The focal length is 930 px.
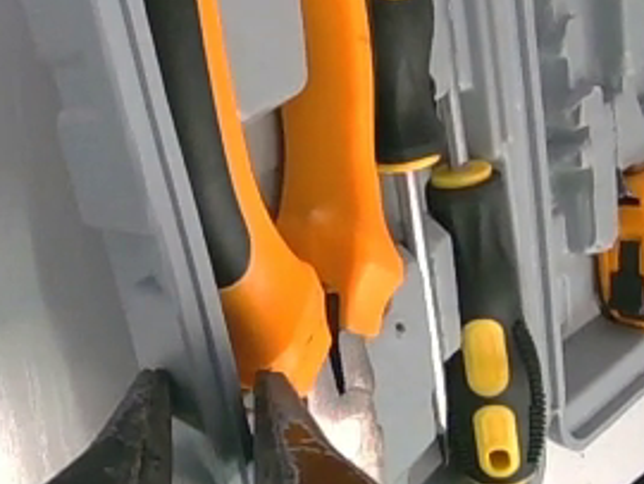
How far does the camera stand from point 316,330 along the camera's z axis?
0.17 metres

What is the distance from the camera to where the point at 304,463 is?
0.334 feet

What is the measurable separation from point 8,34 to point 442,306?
4.61 inches

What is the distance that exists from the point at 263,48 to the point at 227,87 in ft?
0.06

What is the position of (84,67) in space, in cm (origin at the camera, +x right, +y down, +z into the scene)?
(-3.4, -2.5, 13.0)

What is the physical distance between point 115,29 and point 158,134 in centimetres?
1.6

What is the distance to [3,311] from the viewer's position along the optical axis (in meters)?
0.16

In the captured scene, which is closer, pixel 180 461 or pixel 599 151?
pixel 180 461

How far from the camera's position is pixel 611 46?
275 mm

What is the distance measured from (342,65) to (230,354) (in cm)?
6.2

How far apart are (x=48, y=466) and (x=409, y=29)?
0.11m

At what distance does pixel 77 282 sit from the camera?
0.17 metres

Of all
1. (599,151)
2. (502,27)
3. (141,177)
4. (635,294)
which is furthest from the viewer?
(635,294)

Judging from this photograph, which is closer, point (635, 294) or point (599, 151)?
point (599, 151)

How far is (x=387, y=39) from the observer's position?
0.613ft

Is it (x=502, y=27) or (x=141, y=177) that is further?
(x=502, y=27)

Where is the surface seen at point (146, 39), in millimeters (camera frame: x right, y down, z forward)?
(-25, -28, 130)

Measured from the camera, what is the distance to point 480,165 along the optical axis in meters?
0.22

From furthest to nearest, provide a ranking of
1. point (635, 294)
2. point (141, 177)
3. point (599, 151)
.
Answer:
point (635, 294) → point (599, 151) → point (141, 177)

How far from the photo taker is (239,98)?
0.16 metres

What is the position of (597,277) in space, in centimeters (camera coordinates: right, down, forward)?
(8.5, 1.1, 30.0)

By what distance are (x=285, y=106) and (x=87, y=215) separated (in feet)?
0.17

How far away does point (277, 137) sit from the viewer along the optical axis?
18.5 centimetres
